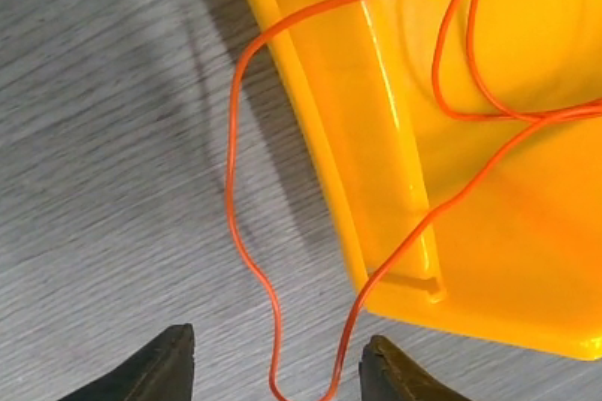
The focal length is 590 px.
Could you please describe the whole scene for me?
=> A glossy yellow bin sits on a grey, streaked surface, partly out of view at the right. A thin orange cord loops over its rim, and two dark gripper fingertips show at the bottom edge of the photo.
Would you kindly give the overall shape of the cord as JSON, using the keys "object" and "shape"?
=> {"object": "cord", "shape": "long, thin and curved"}
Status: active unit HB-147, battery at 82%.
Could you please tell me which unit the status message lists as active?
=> Unit HB-147
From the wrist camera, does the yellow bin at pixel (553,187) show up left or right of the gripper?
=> Right.
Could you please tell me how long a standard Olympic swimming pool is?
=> A standard Olympic swimming pool is 50 metres long.
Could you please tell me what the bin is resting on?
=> The bin is on a grey surface with a streaked, wood-like pattern.
